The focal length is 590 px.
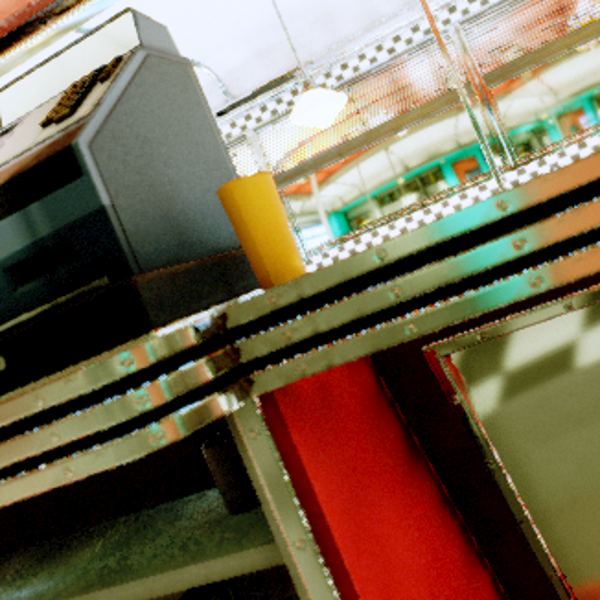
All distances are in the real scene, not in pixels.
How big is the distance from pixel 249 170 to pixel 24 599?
4627 millimetres

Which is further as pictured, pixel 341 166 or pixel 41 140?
pixel 341 166

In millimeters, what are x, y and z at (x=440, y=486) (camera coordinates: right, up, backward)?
(243, -309, -1009)

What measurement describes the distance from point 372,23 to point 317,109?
133cm

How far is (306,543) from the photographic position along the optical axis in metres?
0.70

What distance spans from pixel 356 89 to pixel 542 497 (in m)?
4.38

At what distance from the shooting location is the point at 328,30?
4636 millimetres

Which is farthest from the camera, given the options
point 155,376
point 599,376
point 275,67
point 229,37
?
point 275,67

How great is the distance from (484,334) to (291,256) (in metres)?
0.31

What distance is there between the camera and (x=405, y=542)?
836 millimetres

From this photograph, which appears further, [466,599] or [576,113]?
[576,113]

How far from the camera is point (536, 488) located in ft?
3.23

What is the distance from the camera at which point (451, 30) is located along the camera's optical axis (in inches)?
171

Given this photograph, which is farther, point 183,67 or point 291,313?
point 183,67

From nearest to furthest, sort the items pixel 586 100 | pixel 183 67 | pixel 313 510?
pixel 313 510 → pixel 183 67 → pixel 586 100

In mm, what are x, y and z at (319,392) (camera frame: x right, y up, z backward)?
(30, -114, -773)

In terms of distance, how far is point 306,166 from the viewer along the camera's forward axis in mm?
5080

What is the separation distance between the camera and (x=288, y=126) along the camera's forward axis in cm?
514

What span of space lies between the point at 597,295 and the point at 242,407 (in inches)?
19.7

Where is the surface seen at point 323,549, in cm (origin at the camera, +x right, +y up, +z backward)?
(3, -27, -70)

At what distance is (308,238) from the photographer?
17.4 ft

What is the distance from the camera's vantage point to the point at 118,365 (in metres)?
0.64

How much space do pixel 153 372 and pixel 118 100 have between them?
45 cm
